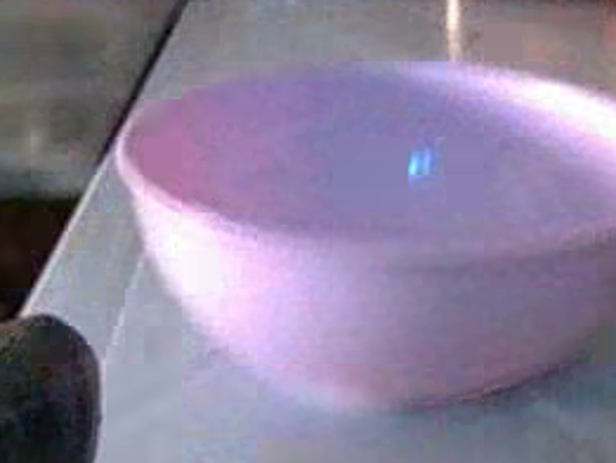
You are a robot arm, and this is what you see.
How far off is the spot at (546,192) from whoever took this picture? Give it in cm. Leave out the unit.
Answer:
26.7
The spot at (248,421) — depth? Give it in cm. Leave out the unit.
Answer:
22.0
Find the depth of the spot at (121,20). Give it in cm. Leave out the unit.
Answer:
57.2
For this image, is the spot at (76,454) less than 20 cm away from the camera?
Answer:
yes
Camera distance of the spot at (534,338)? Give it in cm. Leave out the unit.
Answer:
19.3
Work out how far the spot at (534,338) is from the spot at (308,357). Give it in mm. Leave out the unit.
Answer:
47
